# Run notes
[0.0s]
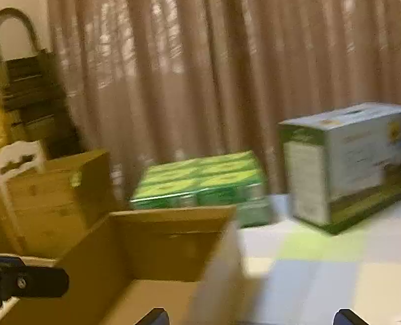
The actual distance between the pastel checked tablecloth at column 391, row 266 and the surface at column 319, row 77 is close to 1.16 meters.
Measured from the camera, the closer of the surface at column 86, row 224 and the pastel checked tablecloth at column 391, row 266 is the pastel checked tablecloth at column 391, row 266.
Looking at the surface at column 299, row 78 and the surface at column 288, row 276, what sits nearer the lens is the surface at column 288, row 276.
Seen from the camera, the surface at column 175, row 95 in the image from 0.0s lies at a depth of 1.81 meters.
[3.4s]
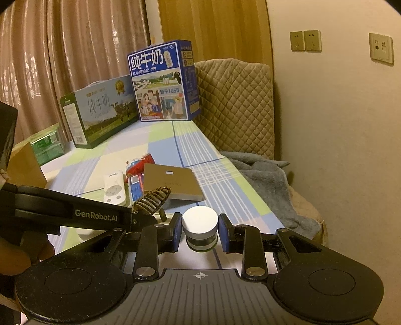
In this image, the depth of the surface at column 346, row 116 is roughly 0.47 meters.
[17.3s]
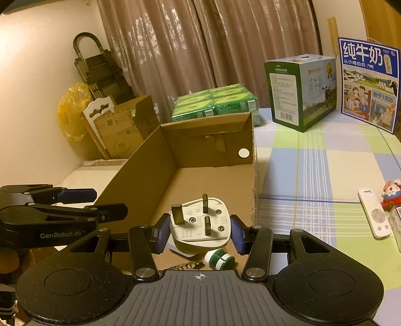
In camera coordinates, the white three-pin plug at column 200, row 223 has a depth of 0.13 meters.
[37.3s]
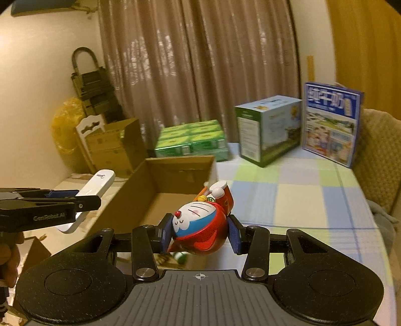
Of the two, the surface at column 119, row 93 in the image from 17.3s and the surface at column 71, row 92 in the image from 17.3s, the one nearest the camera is the surface at column 71, row 92 in the image from 17.3s.
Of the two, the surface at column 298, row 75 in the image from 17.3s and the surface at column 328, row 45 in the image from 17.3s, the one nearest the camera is the surface at column 298, row 75 in the image from 17.3s.
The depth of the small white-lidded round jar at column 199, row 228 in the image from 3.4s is 0.12 meters.
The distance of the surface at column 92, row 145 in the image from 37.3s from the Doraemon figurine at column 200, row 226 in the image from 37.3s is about 1.46 meters.
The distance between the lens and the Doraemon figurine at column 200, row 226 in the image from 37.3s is 0.11 meters.
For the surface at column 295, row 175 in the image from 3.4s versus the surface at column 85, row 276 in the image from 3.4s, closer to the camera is the surface at column 85, row 276 in the image from 3.4s.
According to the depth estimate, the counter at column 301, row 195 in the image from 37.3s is 0.48 meters from the camera.
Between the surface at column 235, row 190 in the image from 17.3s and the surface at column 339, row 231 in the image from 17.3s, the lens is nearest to the surface at column 339, row 231 in the image from 17.3s.
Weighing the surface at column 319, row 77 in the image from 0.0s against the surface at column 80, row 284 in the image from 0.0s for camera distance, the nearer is the surface at column 80, row 284 in the image from 0.0s.
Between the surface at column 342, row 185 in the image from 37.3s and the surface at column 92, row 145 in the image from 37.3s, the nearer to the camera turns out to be the surface at column 342, row 185 in the image from 37.3s.
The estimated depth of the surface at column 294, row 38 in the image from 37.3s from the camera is 1.01 meters.
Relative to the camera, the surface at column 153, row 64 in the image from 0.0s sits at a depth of 1.84 meters.
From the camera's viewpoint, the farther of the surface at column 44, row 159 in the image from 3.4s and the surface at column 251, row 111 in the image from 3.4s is the surface at column 251, row 111 in the image from 3.4s.
